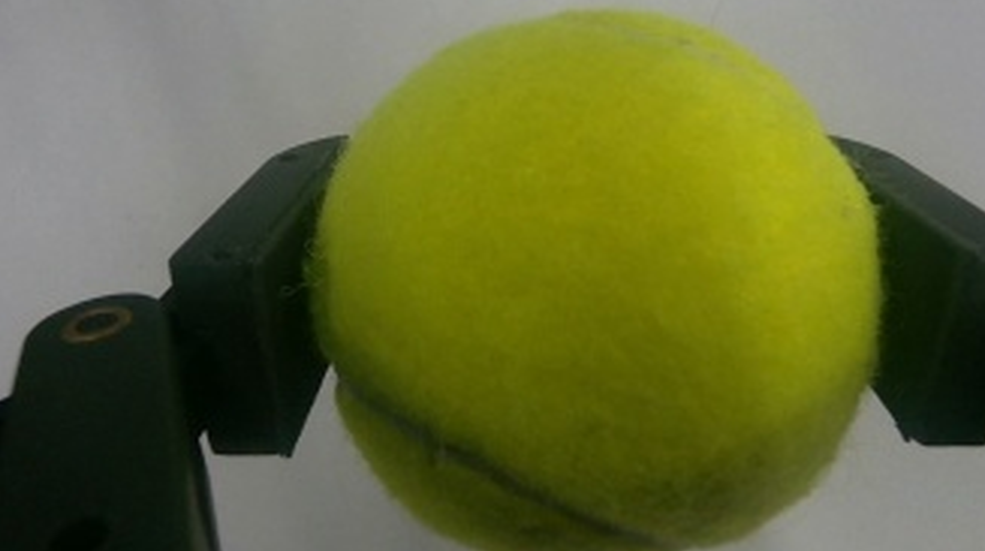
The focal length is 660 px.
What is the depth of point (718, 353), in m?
0.063
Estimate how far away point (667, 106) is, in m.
0.069
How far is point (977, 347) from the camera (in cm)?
7.5
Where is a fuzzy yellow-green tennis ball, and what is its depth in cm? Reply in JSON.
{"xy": [597, 269], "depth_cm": 6.4}
